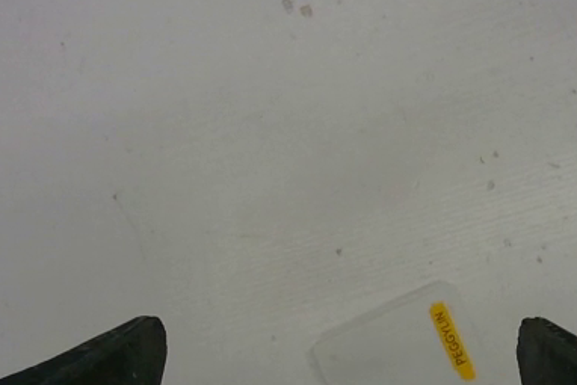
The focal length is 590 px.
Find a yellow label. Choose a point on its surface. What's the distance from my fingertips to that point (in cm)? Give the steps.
Where the fingertips would meet: pixel (338, 330), depth: about 14.9 cm
Yellow label: pixel (443, 322), depth: about 28.5 cm
Forward = object depth - fingertip depth = 28.5 - 14.9 = 13.6 cm
Right of the fingertips: about 4.5 cm
Down from the fingertips: about 1.1 cm
Straight-line distance = sqrt(forward^2 + right^2 + down^2) = sqrt(13.6^2 + 4.5^2 + 1.1^2) = 14.4 cm
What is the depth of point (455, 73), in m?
0.308
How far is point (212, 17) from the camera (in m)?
0.319
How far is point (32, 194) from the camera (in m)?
0.317
